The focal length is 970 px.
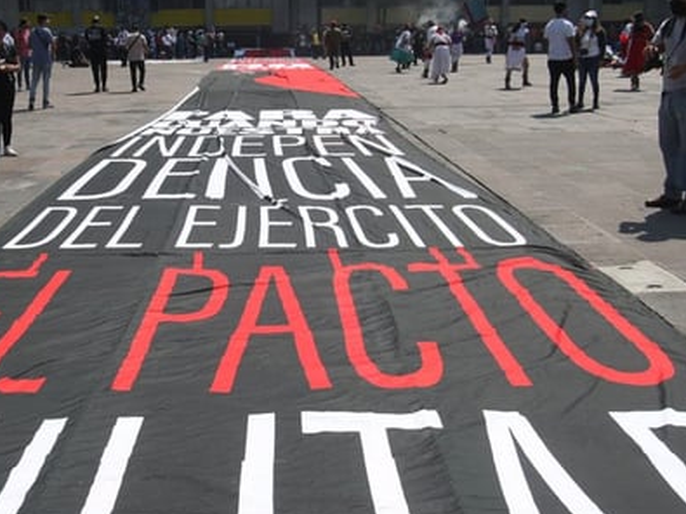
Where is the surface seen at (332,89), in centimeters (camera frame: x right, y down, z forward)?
(-26, -395, 2277)

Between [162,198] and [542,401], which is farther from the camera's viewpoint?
[162,198]

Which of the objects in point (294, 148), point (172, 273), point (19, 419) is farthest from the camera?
point (294, 148)

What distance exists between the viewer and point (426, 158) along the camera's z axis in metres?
10.8

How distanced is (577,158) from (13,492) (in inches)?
345

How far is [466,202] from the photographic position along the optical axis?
8.24m

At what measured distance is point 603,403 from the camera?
403cm

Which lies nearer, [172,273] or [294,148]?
[172,273]

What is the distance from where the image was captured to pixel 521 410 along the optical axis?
395 cm

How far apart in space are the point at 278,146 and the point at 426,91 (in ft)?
36.2

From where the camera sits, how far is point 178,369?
14.1 ft

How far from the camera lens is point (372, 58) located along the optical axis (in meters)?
46.3

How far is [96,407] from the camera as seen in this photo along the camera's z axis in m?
3.86

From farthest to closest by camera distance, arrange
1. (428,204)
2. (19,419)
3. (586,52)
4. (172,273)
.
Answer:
(586,52) > (428,204) > (172,273) > (19,419)

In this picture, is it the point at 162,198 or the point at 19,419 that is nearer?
the point at 19,419

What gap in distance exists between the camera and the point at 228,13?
6241cm

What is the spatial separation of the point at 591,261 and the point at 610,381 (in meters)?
2.15

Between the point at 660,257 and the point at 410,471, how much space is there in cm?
362

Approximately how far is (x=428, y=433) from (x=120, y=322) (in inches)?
75.7

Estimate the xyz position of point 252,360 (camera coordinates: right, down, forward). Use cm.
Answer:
(-41, 46, 441)

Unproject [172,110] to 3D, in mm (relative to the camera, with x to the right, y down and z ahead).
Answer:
(-3007, -2594, 16836)

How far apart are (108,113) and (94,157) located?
5.97m

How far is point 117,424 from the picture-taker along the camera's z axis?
370 cm
